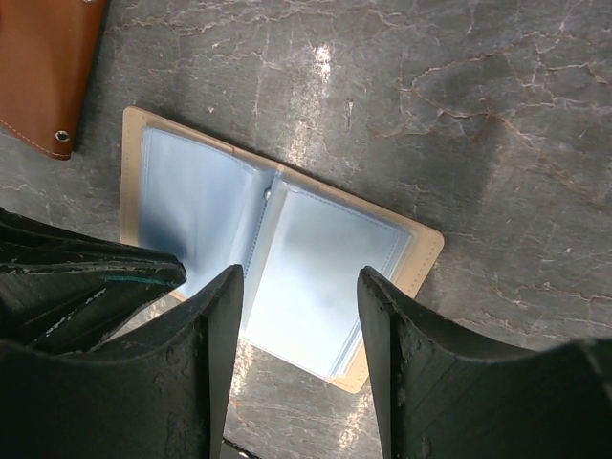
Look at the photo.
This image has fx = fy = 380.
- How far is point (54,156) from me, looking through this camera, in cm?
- 20.2 centimeters
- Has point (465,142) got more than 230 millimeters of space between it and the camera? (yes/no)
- no
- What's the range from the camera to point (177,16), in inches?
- 6.4 inches
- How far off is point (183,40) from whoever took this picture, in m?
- 0.165 meters
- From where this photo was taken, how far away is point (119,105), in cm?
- 19.0 centimeters
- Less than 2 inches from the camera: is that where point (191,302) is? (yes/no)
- no
